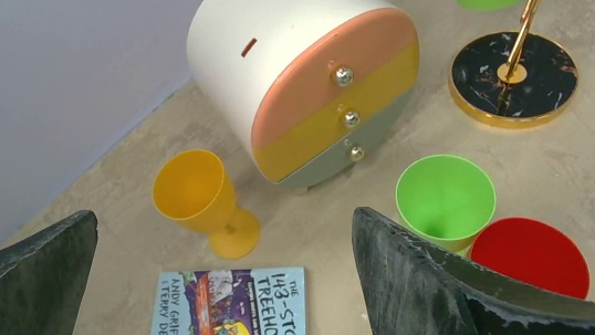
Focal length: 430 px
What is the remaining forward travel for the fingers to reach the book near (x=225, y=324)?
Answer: About 111 mm
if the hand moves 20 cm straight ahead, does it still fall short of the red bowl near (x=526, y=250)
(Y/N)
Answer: N
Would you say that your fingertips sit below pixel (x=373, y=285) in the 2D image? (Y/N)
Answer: N
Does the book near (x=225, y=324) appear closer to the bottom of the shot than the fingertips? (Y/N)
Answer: Y
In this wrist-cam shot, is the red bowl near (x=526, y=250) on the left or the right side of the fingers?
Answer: Right
